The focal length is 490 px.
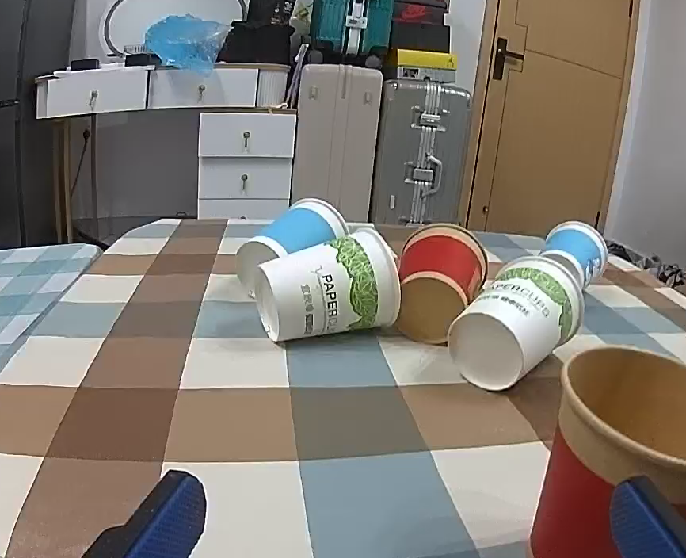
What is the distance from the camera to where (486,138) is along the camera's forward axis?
2631 millimetres

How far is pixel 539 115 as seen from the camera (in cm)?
264.9

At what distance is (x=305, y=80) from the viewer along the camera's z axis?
1.702 m

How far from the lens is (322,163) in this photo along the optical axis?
1813 mm

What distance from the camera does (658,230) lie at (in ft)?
8.504

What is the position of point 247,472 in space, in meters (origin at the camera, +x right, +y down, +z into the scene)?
(-0.050, 0.095, 0.228)

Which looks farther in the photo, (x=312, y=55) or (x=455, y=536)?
(x=312, y=55)

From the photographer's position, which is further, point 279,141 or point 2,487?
point 279,141

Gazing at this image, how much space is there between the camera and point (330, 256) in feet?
1.175

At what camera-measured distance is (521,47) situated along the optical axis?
2515 millimetres

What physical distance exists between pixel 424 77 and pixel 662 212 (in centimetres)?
182.1

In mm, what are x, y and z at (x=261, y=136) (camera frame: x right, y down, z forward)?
(-310, -532, 1754)

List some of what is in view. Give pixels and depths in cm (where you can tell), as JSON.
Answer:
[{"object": "red cup", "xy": [634, 472]}, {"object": "tablecloth", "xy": [261, 422], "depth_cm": 26.8}]

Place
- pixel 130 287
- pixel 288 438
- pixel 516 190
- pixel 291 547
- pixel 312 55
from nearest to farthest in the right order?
pixel 291 547 → pixel 288 438 → pixel 130 287 → pixel 312 55 → pixel 516 190

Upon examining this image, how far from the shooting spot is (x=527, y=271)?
1.059 ft

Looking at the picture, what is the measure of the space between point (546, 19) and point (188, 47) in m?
2.081

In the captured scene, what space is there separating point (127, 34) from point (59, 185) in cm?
79.4

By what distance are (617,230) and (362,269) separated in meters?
3.231
